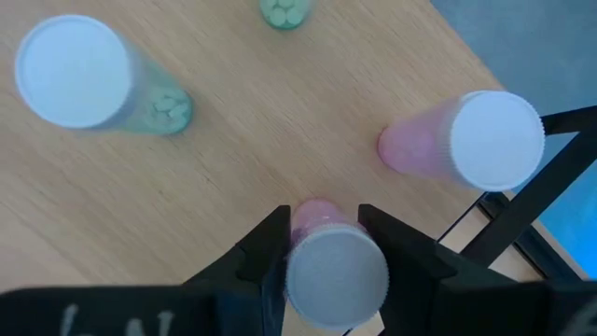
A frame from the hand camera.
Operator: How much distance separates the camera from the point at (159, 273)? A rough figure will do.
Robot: Estimated at 13 centimeters.
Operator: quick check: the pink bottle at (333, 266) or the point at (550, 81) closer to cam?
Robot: The pink bottle at (333, 266), it seems.
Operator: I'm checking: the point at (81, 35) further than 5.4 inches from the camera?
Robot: No.
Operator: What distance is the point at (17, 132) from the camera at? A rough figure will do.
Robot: It's roughly 13 centimeters from the lens.
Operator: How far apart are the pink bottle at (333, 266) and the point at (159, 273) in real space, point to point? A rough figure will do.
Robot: Roughly 9 centimeters in a straight line.
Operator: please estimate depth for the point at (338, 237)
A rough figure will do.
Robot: That's 8 centimeters.
